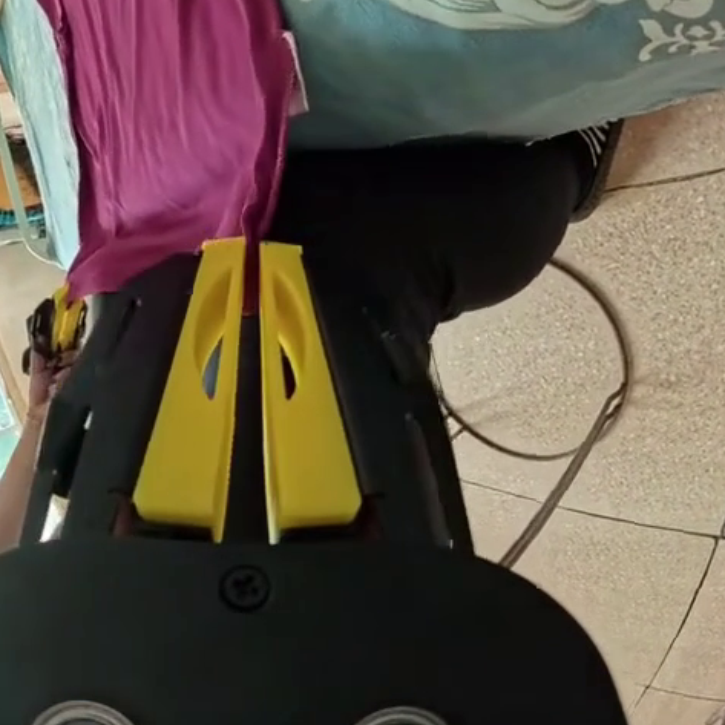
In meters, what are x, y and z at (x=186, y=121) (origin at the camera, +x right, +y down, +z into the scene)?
(-0.162, -0.226, 0.338)

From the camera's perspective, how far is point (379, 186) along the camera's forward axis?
32.0 centimetres

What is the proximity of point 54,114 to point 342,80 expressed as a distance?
43.10 inches

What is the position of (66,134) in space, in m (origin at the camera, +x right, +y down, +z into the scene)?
(-0.716, -0.542, 0.772)

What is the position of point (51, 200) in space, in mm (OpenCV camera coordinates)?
(-1075, -532, 1145)

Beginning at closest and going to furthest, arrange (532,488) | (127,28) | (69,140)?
(127,28)
(69,140)
(532,488)

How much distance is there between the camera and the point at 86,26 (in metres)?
0.445

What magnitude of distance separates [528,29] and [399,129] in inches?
4.97

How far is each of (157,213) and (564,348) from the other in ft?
3.027

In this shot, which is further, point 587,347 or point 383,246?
point 587,347

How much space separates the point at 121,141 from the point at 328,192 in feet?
1.371

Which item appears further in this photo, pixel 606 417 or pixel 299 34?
pixel 606 417

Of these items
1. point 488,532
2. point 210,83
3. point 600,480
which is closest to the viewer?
point 210,83

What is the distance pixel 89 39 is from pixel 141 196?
1.031 feet

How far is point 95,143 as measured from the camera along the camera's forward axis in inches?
23.31

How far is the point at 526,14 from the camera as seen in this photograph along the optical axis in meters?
0.148

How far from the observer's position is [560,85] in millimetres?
202

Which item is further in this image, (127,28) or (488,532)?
(488,532)

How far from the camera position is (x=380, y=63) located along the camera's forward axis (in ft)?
0.665

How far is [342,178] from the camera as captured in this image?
312 millimetres

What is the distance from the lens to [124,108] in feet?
1.466

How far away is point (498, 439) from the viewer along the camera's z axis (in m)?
1.283

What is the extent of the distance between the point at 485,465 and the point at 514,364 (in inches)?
15.62
